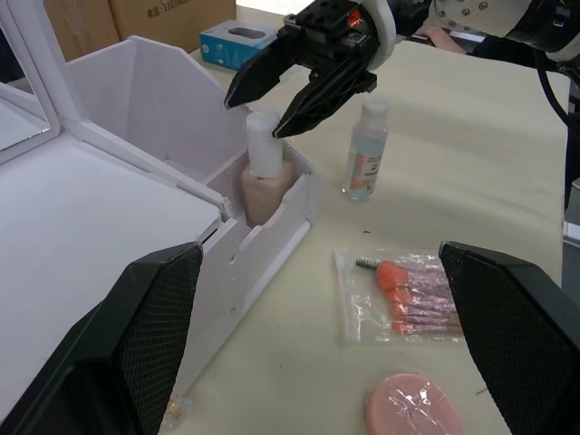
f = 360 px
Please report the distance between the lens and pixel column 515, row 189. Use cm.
38.6 cm.

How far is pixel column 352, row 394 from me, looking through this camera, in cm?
23.3 cm.

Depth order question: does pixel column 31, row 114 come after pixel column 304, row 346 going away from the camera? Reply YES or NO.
NO.

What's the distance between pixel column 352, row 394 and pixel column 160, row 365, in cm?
19.5 cm.

